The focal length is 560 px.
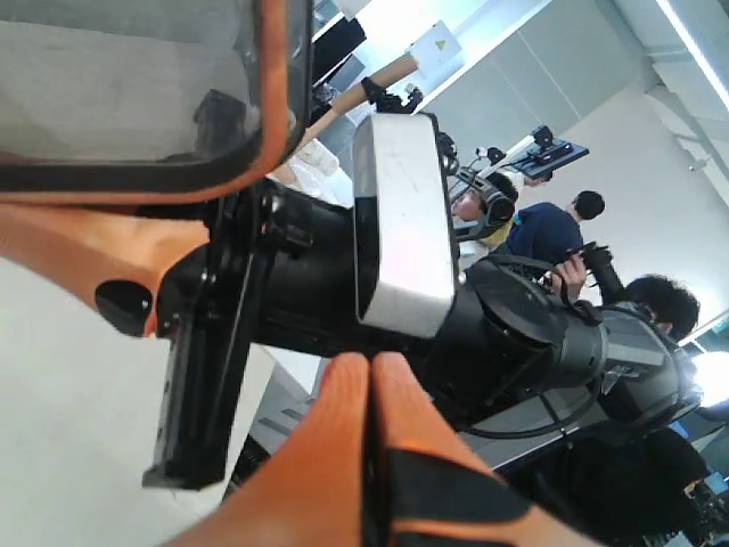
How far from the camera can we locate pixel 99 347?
2.001ft

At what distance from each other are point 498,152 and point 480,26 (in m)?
4.045

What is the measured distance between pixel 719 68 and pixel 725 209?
1541 millimetres

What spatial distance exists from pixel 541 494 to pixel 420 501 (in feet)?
6.095

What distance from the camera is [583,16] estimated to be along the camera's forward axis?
5.202 metres

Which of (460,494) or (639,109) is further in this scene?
(639,109)

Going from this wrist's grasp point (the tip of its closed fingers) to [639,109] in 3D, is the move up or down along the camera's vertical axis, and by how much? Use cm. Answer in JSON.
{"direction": "up", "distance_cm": 130.7}

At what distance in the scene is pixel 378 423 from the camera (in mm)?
94

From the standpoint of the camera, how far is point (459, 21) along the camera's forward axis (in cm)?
530.4

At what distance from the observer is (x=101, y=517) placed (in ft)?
1.572

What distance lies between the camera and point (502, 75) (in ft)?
17.545

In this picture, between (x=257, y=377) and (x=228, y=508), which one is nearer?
(x=228, y=508)

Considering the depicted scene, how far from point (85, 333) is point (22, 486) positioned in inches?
7.57

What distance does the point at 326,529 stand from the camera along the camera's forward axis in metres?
0.060

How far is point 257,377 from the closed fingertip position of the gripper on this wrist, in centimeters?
72.7

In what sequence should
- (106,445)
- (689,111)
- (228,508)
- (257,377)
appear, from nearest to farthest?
(228,508) → (106,445) → (257,377) → (689,111)

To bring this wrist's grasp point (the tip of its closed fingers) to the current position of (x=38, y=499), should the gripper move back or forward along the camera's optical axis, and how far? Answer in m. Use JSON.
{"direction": "forward", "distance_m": 0.326}

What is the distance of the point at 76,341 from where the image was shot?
591 mm

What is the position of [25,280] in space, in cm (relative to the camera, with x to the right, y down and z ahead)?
(-35.3, 3.5, 59.2)

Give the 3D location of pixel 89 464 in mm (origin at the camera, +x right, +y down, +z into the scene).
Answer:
(-243, 193, 504)

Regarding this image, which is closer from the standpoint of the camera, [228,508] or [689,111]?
[228,508]

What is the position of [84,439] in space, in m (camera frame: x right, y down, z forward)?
(-0.254, 0.175, 0.518)

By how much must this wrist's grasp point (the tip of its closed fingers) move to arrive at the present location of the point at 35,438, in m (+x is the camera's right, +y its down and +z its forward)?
(-0.279, 0.130, 0.361)

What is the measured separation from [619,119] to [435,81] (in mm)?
1743

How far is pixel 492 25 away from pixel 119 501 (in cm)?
551.4

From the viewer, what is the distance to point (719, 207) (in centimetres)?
530.5

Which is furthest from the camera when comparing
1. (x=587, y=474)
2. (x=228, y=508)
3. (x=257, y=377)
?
(x=587, y=474)
